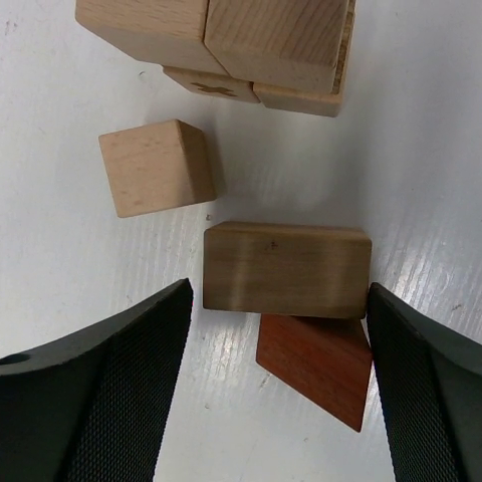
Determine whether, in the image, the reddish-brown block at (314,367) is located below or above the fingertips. Below
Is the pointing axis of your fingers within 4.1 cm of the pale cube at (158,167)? No
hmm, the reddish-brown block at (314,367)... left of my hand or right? Right
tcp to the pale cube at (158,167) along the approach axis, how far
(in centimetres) 2.5 cm
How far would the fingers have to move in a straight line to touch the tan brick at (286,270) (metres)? 0.013 m
